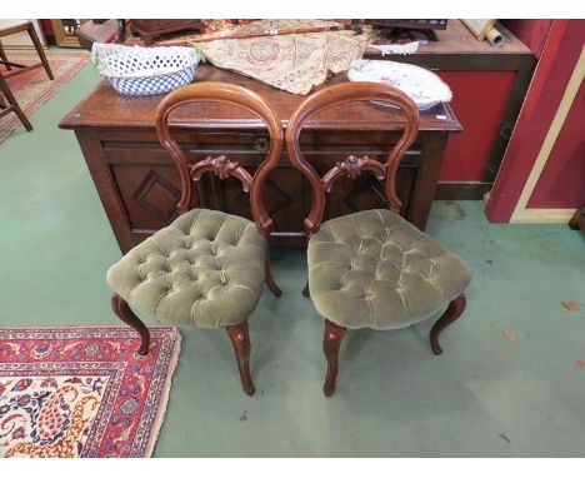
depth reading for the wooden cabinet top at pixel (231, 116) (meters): 1.61
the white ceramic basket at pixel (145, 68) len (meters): 0.32
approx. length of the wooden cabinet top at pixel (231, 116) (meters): 1.14
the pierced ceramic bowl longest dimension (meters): 0.34
